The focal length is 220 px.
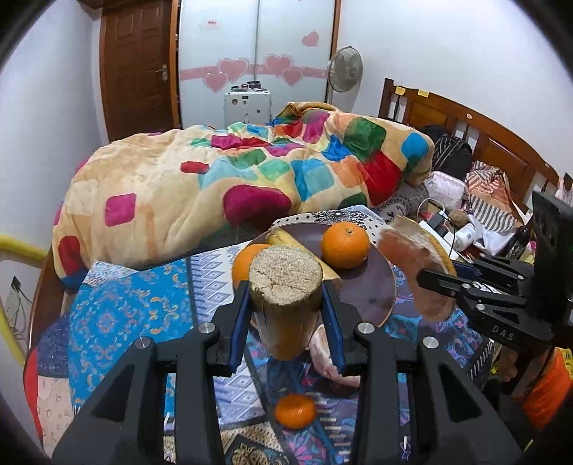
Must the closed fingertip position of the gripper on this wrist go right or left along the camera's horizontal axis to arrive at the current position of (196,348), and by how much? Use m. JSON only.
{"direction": "left", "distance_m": 0.030}

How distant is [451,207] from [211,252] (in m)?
0.945

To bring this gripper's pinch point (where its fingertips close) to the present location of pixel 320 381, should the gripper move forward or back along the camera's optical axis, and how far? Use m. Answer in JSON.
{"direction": "forward", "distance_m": 0.040}

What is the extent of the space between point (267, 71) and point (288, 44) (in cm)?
34.4

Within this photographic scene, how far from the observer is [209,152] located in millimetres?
686

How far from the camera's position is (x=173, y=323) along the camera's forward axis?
0.688ft

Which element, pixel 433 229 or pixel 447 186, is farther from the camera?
pixel 447 186

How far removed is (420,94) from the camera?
41.66 inches

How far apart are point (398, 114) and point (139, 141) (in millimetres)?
1616

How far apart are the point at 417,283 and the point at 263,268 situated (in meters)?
0.148

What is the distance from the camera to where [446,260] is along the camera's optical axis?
154mm

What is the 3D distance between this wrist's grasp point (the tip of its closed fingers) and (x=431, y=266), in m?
0.128

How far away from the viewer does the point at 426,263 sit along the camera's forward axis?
0.532 feet

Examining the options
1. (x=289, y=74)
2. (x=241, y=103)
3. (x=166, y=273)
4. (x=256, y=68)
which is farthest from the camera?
(x=289, y=74)

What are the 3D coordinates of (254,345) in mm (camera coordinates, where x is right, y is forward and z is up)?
(-33, 199, -116)

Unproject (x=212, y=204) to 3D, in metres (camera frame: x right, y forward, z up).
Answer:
(-0.153, 0.431, 0.054)

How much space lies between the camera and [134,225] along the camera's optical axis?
39.9 centimetres

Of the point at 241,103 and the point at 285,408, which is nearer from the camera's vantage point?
the point at 285,408

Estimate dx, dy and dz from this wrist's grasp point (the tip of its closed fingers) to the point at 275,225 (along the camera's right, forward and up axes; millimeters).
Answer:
(-23, 304, 44)

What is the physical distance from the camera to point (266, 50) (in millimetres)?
1461

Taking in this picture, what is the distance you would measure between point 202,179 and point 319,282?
504 millimetres

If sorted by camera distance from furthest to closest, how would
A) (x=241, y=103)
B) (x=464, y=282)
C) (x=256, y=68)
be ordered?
(x=256, y=68) → (x=241, y=103) → (x=464, y=282)

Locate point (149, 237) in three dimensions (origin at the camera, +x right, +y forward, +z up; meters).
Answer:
(-0.289, 0.399, -0.015)

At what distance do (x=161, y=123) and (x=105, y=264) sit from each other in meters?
2.324

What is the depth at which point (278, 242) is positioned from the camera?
0.268 metres

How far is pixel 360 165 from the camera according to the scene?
0.627m

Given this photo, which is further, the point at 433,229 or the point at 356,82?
the point at 356,82
